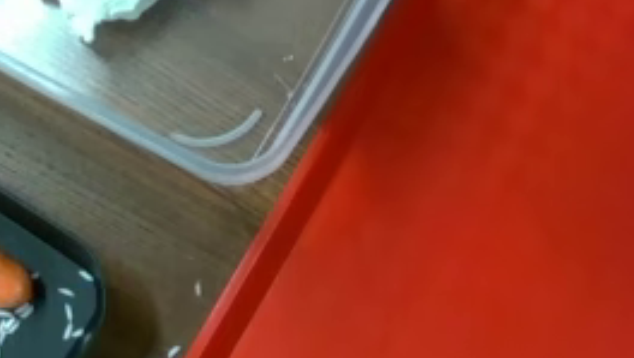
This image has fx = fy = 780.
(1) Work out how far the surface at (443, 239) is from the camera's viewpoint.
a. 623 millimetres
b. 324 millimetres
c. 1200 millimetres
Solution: b
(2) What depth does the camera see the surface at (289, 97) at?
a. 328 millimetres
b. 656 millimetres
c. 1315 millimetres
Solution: a
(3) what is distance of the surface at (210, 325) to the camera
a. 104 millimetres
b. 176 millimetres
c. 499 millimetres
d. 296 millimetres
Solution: d
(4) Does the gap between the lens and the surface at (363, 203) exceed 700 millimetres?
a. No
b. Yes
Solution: a
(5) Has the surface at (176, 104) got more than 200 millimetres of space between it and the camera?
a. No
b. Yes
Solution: b
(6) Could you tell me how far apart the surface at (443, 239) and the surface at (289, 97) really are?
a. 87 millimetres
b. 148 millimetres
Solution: a
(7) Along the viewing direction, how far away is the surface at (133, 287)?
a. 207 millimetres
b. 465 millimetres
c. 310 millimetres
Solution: c
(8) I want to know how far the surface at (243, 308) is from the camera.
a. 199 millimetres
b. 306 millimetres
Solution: b
